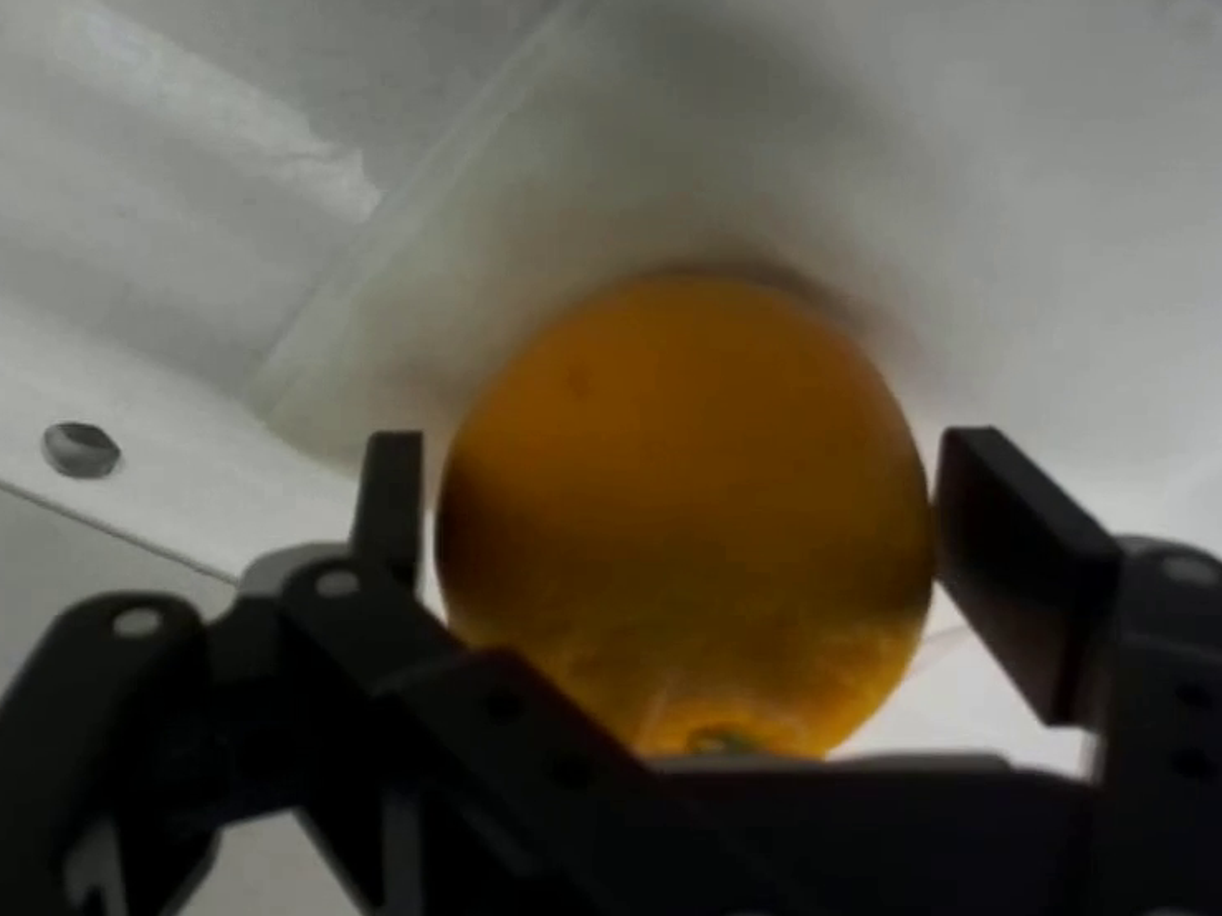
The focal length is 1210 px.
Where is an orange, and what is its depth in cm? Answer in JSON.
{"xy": [687, 513], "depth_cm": 14.2}
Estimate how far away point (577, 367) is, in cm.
15.3
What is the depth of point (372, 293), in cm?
17.5
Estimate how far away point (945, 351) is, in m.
0.18
